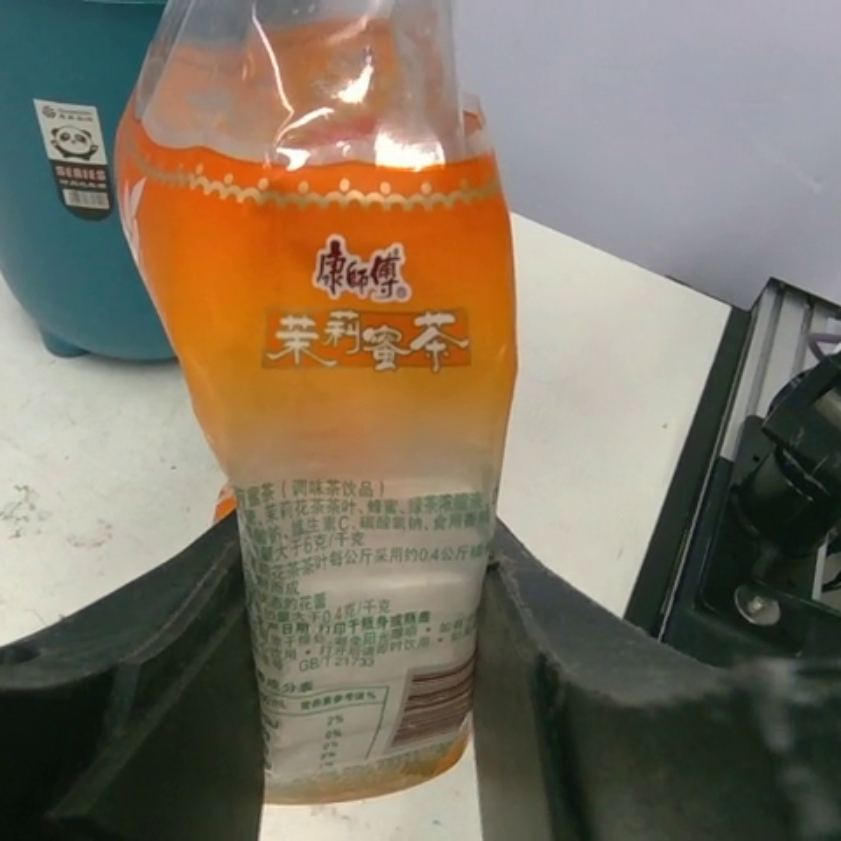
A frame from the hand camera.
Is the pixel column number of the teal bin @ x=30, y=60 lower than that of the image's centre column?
yes
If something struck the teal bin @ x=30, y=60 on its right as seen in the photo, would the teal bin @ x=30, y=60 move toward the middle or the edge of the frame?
the edge
